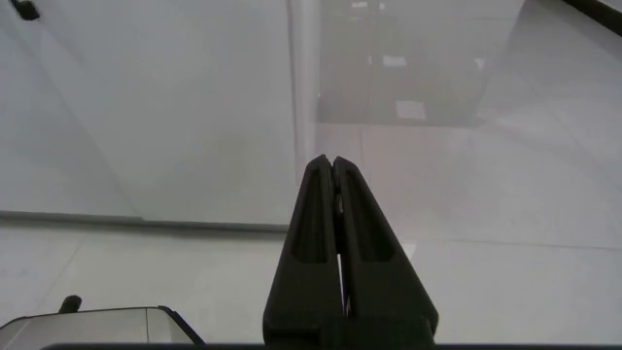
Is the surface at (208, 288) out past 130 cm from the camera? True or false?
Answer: False.
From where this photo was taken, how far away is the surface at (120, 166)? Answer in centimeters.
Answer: 65.2 cm.
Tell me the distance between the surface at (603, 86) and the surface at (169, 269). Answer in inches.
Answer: 67.2 in.
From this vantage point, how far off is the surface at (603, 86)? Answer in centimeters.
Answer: 124.7 cm.
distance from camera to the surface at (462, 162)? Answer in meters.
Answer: 0.998 m.
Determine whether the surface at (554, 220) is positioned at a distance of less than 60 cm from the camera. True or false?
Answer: False.
